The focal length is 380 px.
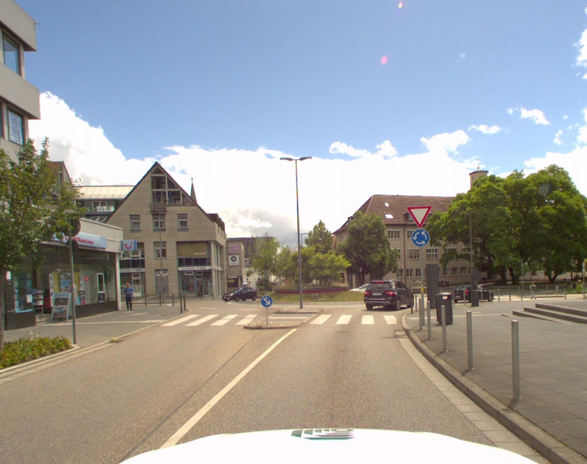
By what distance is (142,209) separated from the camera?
4815 centimetres

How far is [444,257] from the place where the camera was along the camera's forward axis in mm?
56728

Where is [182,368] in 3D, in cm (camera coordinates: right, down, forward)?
(-212, 258, 715)

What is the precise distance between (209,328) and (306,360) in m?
6.81

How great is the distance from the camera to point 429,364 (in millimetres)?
6759

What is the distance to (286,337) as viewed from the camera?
1064cm

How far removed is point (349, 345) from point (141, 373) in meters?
4.75

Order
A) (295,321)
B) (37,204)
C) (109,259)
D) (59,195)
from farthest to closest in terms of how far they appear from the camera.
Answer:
(109,259)
(295,321)
(59,195)
(37,204)

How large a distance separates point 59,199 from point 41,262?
1.89 metres

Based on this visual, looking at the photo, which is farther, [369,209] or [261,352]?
[369,209]

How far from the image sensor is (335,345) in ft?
30.1

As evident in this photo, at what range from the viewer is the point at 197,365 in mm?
7306

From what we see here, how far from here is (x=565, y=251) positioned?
47333mm

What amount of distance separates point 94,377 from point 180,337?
15.8 ft

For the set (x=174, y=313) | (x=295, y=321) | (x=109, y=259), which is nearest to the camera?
(x=295, y=321)

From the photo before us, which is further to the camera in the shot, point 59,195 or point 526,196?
point 526,196

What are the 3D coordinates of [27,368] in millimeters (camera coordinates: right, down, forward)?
(-5474, 2799, 7905)

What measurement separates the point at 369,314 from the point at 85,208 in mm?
13033

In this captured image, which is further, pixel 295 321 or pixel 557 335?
pixel 295 321

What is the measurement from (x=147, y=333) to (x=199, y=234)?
36.6 meters

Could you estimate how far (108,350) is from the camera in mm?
9877

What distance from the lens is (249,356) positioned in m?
7.99

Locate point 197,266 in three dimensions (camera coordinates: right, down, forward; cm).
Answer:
(-1192, 449, 4845)
